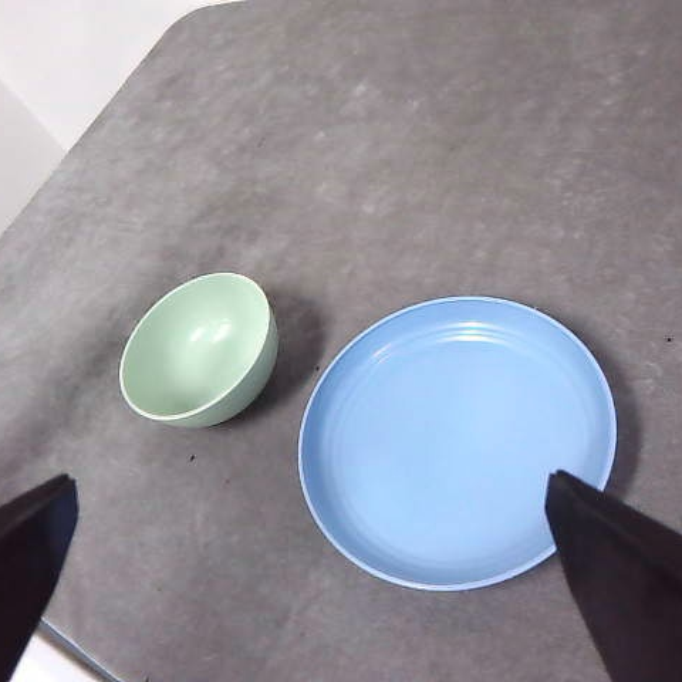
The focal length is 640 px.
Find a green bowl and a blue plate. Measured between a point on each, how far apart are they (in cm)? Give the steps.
Green bowl: at (201, 354), depth ~ 54.8 cm
Blue plate: at (439, 419), depth ~ 42.8 cm
Difference across the image ~ 18.5 cm
Depth difference = 54.8 - 42.8 = 12.0 cm
Distance = sqrt(difference across the image**2 + depth difference**2) = sqrt(18.5**2 + 12.0**2) = 22.1 cm
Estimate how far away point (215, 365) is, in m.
0.54
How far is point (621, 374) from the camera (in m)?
0.40
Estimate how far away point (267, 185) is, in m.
0.65
